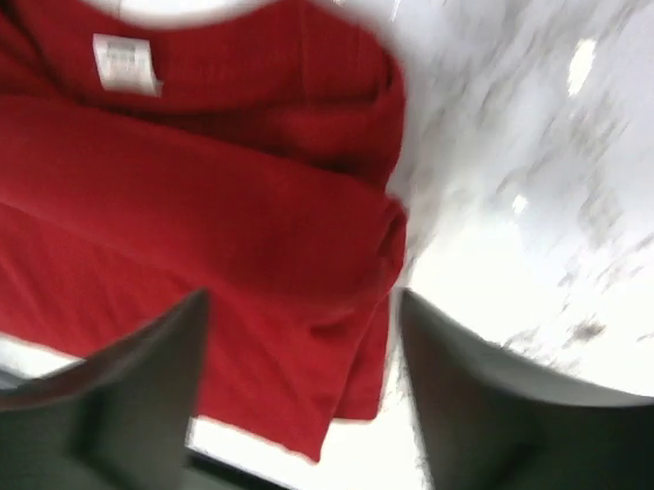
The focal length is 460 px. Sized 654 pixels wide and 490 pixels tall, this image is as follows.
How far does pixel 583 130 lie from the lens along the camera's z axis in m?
0.16

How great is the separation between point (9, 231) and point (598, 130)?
280 millimetres

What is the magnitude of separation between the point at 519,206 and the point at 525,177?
12 millimetres

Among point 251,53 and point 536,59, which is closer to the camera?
point 536,59

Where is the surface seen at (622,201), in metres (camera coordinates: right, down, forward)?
(0.104, -0.015, 0.164)

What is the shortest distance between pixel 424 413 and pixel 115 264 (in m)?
0.18

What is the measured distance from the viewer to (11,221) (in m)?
0.24

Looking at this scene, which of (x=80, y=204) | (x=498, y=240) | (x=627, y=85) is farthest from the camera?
(x=498, y=240)

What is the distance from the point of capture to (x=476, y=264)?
19.7 centimetres

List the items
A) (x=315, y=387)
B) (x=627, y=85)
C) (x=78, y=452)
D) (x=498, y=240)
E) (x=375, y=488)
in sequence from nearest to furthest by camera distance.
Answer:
1. (x=78, y=452)
2. (x=627, y=85)
3. (x=498, y=240)
4. (x=315, y=387)
5. (x=375, y=488)

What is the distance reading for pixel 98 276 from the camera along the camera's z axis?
0.773ft

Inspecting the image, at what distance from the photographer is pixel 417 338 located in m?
0.12

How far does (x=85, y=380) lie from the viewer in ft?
0.25

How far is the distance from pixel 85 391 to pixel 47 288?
0.713 feet

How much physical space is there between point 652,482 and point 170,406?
92 mm

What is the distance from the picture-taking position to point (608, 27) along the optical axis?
0.14m

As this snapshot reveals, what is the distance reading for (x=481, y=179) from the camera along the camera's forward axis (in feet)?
0.58

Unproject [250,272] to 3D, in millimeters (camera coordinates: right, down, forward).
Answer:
(-26, 9, 155)

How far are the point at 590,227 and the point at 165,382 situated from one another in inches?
6.18

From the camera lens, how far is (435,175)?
0.18m

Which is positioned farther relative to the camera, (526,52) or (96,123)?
(96,123)

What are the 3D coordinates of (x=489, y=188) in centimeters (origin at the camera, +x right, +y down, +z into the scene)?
(6.3, -2.2, 17.7)

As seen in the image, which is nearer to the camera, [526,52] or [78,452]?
[78,452]
